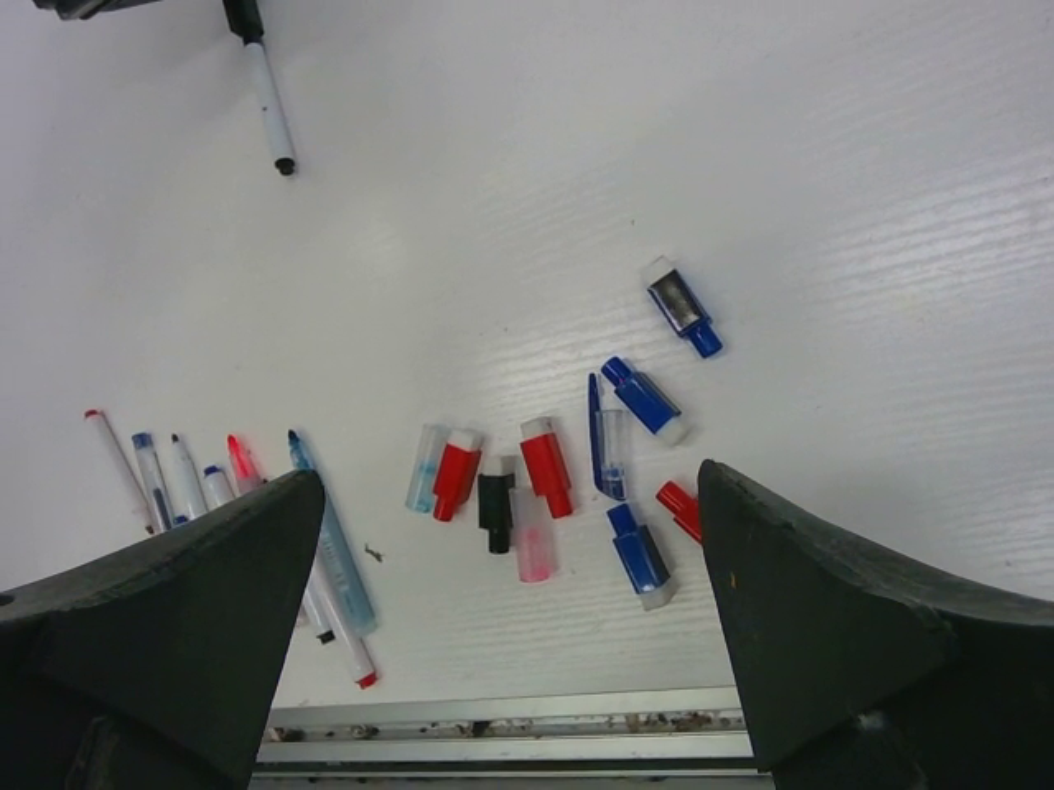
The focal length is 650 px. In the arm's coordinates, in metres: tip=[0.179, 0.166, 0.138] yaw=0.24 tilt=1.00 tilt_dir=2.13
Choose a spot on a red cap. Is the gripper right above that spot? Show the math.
Red cap: pixel (671, 494)
Spot straight below the gripper: (648, 461)
Offset right in the image ~ 0.010 m
Offset up in the image ~ -0.012 m
Image right, in the arm's axes = (cos(yaw), sin(yaw)) = (cos(0.24), sin(0.24)) = (0.971, 0.238)
Image up, in the arm's axes = (-sin(yaw), cos(yaw)) = (-0.238, 0.971)
Move = offset right * image right + offset up * image up = 0.010 * (0.971, 0.238) + (-0.012) * (-0.238, 0.971) = (0.013, -0.009) m
Goal = tip + move = (0.179, 0.166) + (0.013, -0.009) = (0.192, 0.157) m
Distance to move = sqrt(0.013**2 + (-0.009)**2) = 0.016 m
Lined up (within 0.02 m)? 0.016 < 0.02, so yes
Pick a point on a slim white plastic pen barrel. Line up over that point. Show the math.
Slim white plastic pen barrel: pixel (96, 418)
Spot straight below the gripper: (648, 461)
Offset right in the image ~ -0.337 m
Offset up in the image ~ 0.022 m
Image right, in the arm's axes = (cos(yaw), sin(yaw)) = (cos(0.24), sin(0.24)) = (0.971, 0.238)
Image up, in the arm's axes = (-sin(yaw), cos(yaw)) = (-0.238, 0.971)
Move = offset right * image right + offset up * image up = -0.337 * (0.971, 0.238) + 0.022 * (-0.238, 0.971) = (-0.332, -0.059) m
Goal = tip + move = (0.179, 0.166) + (-0.332, -0.059) = (-0.153, 0.107) m
Distance to move = sqrt((-0.332)**2 + (-0.059)**2) = 0.337 m
Lined up to begin with (within 0.02 m)? 0.337 >= 0.02, so no
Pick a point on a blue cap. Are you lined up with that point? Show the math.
Blue cap: pixel (704, 338)
Spot straight below the gripper: (648, 461)
Offset right in the image ~ 0.025 m
Offset up in the image ~ 0.045 m
Image right, in the arm's axes = (cos(yaw), sin(yaw)) = (cos(0.24), sin(0.24)) = (0.971, 0.238)
Image up, in the arm's axes = (-sin(yaw), cos(yaw)) = (-0.238, 0.971)
Move = offset right * image right + offset up * image up = 0.025 * (0.971, 0.238) + 0.045 * (-0.238, 0.971) = (0.014, 0.050) m
Goal = tip + move = (0.179, 0.166) + (0.014, 0.050) = (0.193, 0.216) m
Distance to move = sqrt(0.014**2 + 0.050**2) = 0.052 m
Lined up (within 0.02 m)? 0.052 >= 0.02, so no
